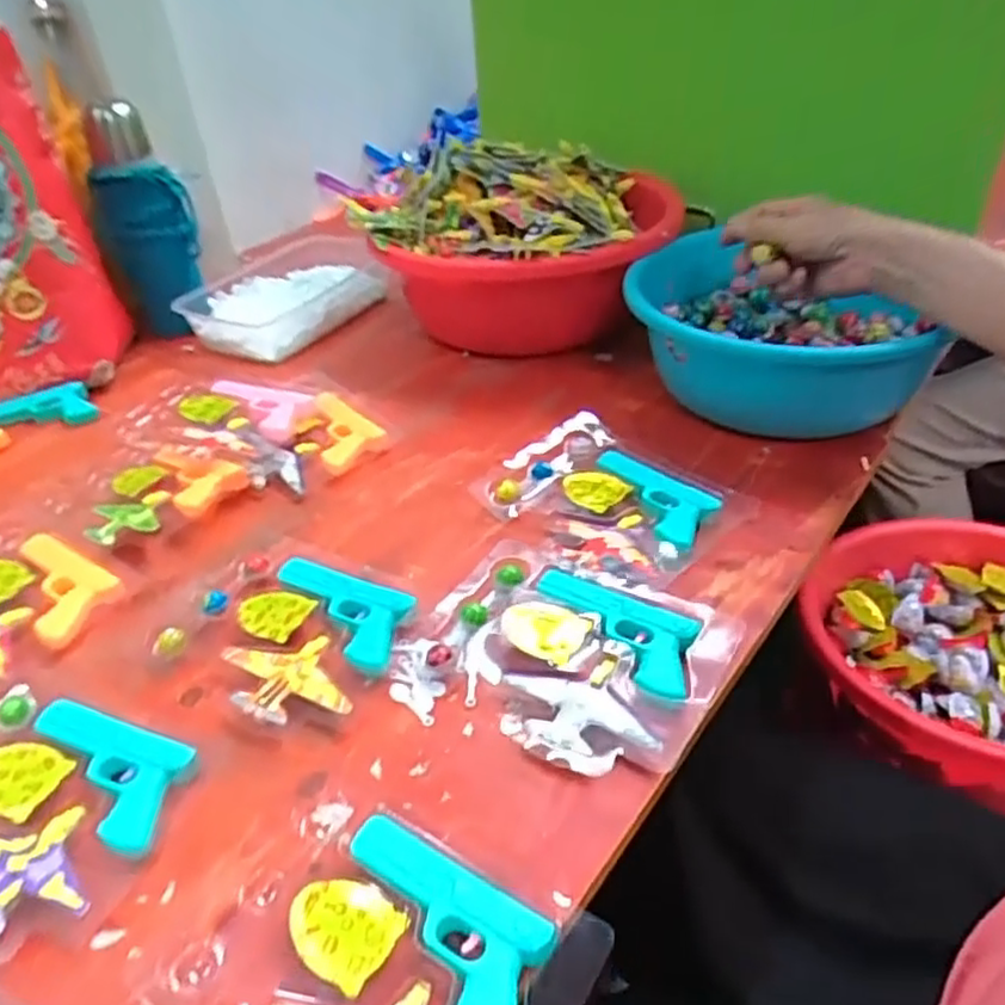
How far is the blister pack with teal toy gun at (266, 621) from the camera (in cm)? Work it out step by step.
Endpoints: (185, 582), (380, 678)
True size ≈ 14.0 cm
Apparent size = √((380 − 185)² + (678 − 582)²) = 217 px
Focal length ≈ 800 px
Depth = focal length × true size / apparent size = 800 × 14.0 / 217 = 51.6 cm
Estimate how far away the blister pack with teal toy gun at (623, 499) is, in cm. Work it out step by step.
Endpoints: (516, 451), (700, 558)
True size ≈ 15.6 cm
Apparent size = √((700 − 516)² + (558 − 451)²) = 213 px
Depth = focal length × true size / apparent size = 800 × 15.6 / 213 = 58.6 cm
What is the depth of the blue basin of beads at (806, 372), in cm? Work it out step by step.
Endpoints: (622, 282), (907, 402)
True size ≈ 26.2 cm
Apparent size = √((907 − 622)² + (402 − 282)²) = 309 px
Depth = focal length × true size / apparent size = 800 × 26.2 / 309 = 67.8 cm
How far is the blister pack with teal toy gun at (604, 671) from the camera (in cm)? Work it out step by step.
Endpoints: (429, 614), (709, 707)
True size ≈ 17.9 cm
Apparent size = √((709 − 429)² + (707 − 614)²) = 295 px
Depth = focal length × true size / apparent size = 800 × 17.9 / 295 = 48.5 cm
